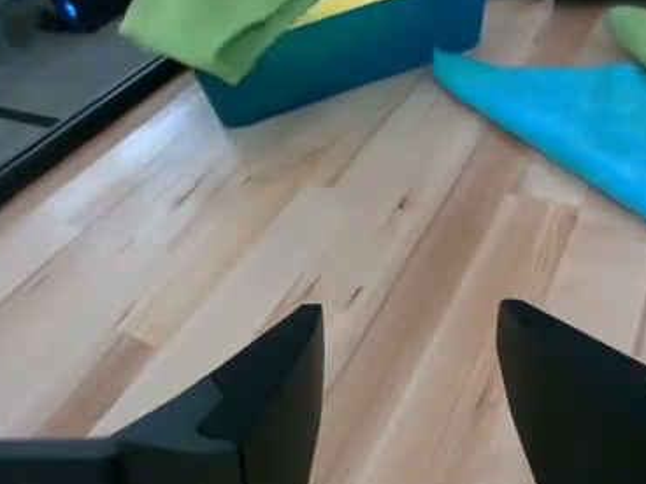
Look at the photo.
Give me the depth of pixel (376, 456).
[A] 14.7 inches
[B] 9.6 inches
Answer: B
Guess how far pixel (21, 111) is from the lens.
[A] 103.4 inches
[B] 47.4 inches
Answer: A
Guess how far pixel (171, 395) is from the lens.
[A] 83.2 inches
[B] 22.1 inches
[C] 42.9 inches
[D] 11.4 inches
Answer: D
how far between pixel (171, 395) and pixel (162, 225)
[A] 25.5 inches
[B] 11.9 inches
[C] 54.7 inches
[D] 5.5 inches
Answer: D
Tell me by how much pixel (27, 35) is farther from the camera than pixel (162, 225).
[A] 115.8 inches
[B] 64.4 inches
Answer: A
